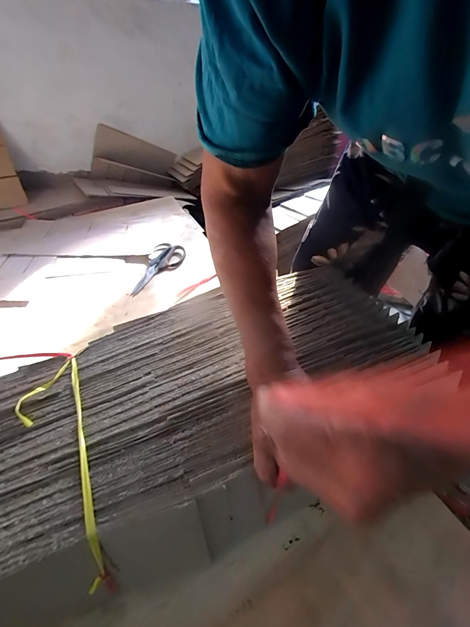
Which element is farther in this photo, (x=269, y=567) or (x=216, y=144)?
(x=269, y=567)

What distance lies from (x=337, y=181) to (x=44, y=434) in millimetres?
513

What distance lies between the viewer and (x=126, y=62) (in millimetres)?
880

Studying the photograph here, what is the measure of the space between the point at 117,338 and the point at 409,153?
1.204 ft

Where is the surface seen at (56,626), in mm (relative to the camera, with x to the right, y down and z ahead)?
(-177, 310, 285)

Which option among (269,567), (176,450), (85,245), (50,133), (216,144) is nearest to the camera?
(216,144)

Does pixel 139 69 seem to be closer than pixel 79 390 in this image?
No

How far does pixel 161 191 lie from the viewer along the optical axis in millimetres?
941

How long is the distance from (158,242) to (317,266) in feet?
1.462

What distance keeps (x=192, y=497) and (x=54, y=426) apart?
166 millimetres

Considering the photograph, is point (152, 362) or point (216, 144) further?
point (152, 362)

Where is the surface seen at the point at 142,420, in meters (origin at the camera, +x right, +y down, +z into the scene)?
(-0.100, 0.115, 0.311)

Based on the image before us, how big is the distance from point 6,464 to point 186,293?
0.408 m

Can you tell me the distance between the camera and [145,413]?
1.034 feet

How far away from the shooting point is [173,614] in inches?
11.90

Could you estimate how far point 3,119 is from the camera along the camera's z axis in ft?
2.415

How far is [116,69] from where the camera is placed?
0.868 meters

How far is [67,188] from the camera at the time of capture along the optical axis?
2.883ft

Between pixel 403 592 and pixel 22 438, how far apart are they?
1.471ft

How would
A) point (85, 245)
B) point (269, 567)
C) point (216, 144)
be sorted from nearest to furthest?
point (216, 144) < point (269, 567) < point (85, 245)

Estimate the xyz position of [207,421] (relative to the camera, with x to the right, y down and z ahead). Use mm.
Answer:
(-30, 118, 314)

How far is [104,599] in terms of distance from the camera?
303 mm

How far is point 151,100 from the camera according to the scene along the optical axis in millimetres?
974
